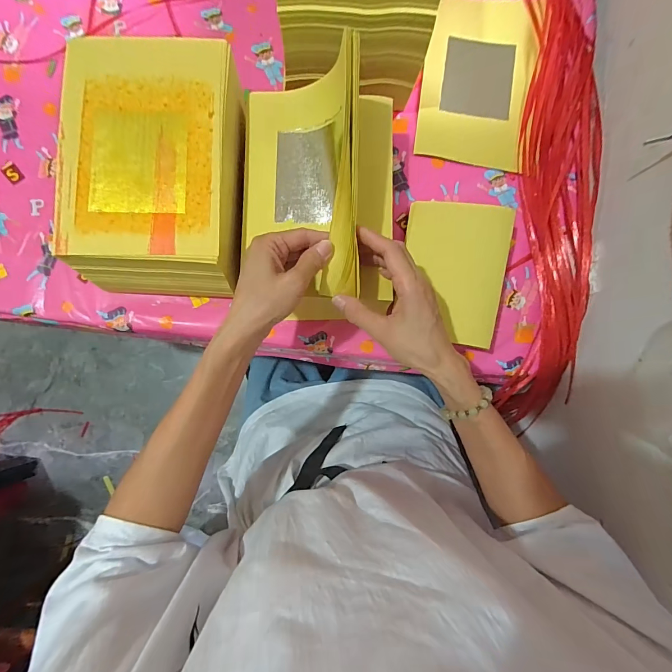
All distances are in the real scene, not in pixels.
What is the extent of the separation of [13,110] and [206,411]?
1.577 feet

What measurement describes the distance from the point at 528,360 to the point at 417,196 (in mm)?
249

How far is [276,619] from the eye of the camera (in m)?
0.198

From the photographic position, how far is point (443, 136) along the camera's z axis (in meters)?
0.458

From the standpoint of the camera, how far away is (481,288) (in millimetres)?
399

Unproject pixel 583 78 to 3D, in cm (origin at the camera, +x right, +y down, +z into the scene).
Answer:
(31.1, -32.4, 45.0)

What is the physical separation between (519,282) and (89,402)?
130.4 centimetres

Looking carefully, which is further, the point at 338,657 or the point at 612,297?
the point at 612,297

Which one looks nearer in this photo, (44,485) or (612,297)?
(612,297)

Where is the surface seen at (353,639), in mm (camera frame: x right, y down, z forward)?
(9, 165, 183)

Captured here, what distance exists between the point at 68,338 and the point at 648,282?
4.607 ft

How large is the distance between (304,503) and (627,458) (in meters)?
0.323

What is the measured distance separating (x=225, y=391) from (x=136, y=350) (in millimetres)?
1025

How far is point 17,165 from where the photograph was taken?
0.428 meters

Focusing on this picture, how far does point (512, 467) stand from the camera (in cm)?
32.0

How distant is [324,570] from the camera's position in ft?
0.755

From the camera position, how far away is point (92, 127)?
0.341m

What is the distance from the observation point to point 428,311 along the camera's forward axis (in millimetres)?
308

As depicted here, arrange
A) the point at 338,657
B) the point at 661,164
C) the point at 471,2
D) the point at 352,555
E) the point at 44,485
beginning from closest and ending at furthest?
the point at 338,657 → the point at 352,555 → the point at 661,164 → the point at 471,2 → the point at 44,485

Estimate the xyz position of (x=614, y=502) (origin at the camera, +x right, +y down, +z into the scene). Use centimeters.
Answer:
(28.9, 17.3, 36.0)

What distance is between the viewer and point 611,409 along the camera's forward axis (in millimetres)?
375

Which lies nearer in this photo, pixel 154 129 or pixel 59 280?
pixel 154 129

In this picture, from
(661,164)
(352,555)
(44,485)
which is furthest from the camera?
(44,485)
